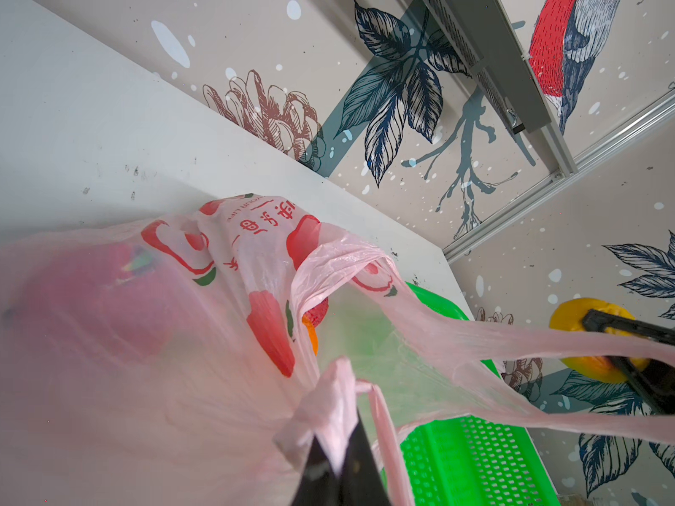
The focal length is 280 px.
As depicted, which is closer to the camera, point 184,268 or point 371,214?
point 184,268

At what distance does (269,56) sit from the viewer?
0.484 metres

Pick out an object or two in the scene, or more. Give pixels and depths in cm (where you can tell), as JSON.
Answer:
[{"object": "magenta fruit", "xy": [87, 297]}, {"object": "red bumpy ball", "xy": [317, 311]}, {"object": "yellow ball", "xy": [573, 316], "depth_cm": 27.2}]

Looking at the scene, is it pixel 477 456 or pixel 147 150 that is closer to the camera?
pixel 147 150

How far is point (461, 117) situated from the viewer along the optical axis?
0.654 meters

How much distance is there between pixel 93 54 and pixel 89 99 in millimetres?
93

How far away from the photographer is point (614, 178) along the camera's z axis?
73.7 centimetres

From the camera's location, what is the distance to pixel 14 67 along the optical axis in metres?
0.300

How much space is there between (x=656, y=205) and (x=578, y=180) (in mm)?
175

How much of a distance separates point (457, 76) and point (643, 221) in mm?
555

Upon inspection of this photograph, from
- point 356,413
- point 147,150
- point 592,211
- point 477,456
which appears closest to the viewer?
point 356,413

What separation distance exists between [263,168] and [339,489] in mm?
516

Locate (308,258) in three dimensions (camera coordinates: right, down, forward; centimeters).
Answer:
(-2.1, 0.4, 21.1)

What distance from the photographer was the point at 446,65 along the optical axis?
1.839 feet

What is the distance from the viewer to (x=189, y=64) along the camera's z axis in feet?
1.524

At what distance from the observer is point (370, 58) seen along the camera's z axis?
52.2 centimetres

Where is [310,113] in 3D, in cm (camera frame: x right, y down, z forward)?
(-5.5, -26.5, 57.2)

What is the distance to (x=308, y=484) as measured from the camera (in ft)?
0.203
